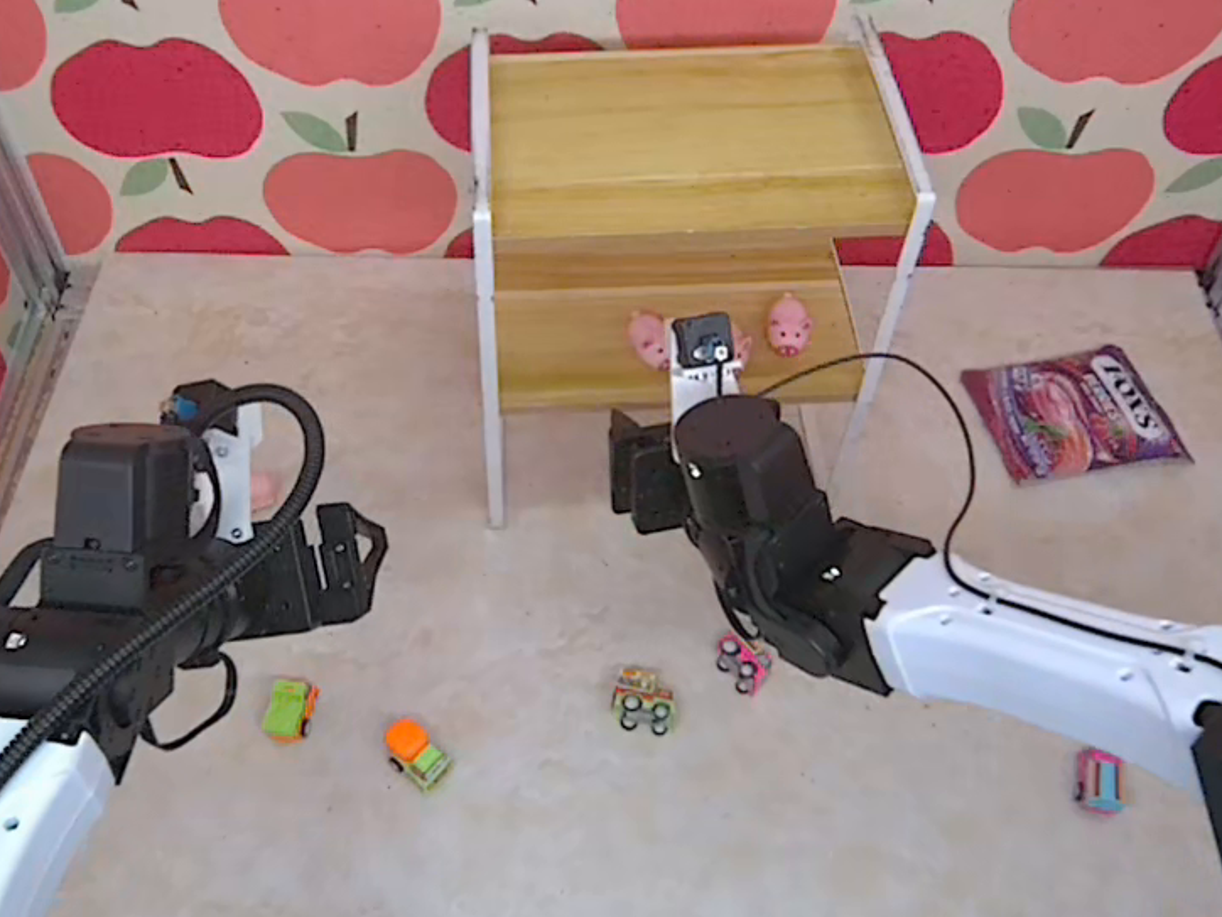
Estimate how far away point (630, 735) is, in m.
0.93
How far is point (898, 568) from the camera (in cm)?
64.7
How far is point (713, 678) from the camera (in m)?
0.96
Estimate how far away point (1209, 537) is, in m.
1.04
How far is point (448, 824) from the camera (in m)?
0.89
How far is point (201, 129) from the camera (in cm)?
114.1
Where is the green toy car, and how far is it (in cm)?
(289, 716), 91.8 cm
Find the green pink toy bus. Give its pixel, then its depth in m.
(638, 701), 0.918 m
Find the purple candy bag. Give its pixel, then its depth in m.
(1091, 407), 1.089 m
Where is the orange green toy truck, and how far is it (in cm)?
(409, 745), 89.2 cm
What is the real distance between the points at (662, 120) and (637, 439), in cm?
23.3
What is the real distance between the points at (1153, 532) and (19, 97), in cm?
106.1
